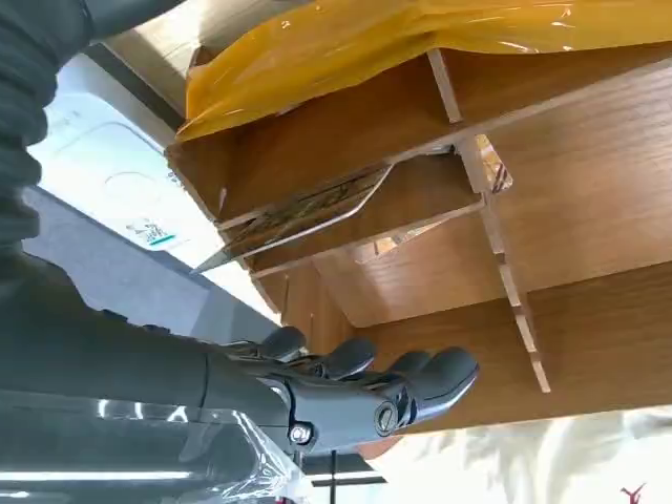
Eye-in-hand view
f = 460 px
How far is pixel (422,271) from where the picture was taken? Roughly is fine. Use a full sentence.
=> Pixel (422,271) lies at roughly 0.23 metres from the camera.
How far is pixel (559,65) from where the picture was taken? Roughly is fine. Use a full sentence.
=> Pixel (559,65) lies at roughly 0.13 metres from the camera.
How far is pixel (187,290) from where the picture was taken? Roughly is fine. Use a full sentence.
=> Pixel (187,290) lies at roughly 1.97 metres from the camera.
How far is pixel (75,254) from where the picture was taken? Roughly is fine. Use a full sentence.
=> Pixel (75,254) lies at roughly 1.74 metres from the camera.
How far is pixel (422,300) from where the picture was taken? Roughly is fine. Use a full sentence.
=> Pixel (422,300) lies at roughly 0.25 metres from the camera.
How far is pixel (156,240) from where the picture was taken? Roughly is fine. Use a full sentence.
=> Pixel (156,240) lies at roughly 0.28 metres from the camera.
